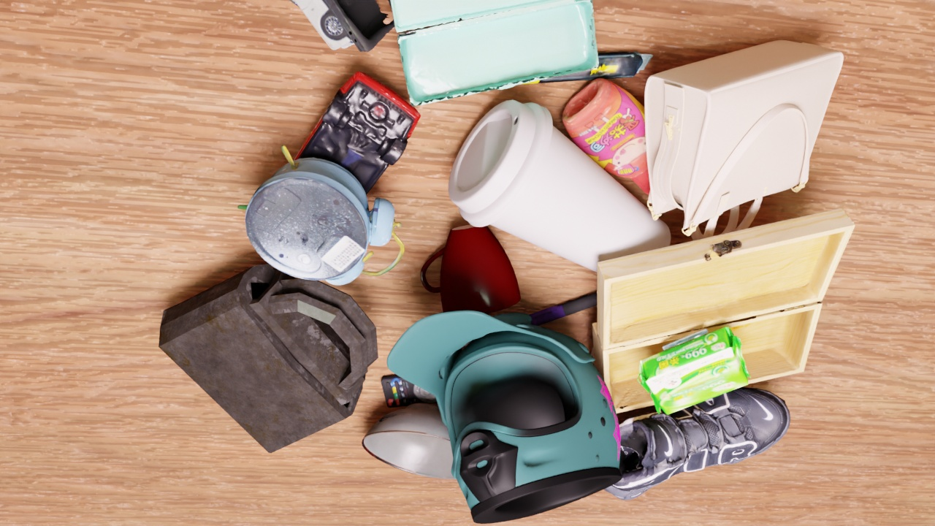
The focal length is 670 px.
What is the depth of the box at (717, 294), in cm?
73.7
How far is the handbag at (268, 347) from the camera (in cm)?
73.6
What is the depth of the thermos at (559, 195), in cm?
68.5
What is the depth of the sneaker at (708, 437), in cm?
80.5
